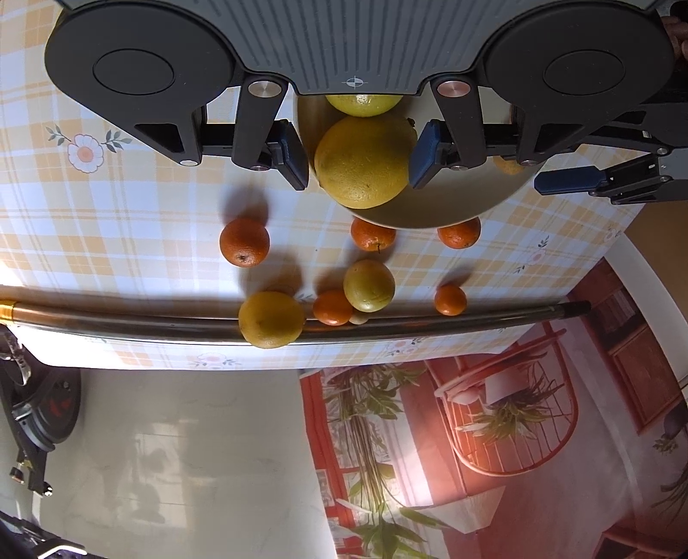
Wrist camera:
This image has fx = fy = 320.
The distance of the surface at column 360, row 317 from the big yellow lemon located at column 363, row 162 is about 0.22 metres.
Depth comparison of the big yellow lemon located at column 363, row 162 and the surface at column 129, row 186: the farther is the surface at column 129, row 186.
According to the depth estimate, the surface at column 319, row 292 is 0.32 metres from the camera.
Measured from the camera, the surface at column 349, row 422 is 1.01 metres away.
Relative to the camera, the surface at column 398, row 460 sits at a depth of 0.87 metres.
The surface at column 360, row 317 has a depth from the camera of 0.33 metres.
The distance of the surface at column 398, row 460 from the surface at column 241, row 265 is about 0.93 metres.
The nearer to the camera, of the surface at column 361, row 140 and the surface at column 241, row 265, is the surface at column 361, row 140.
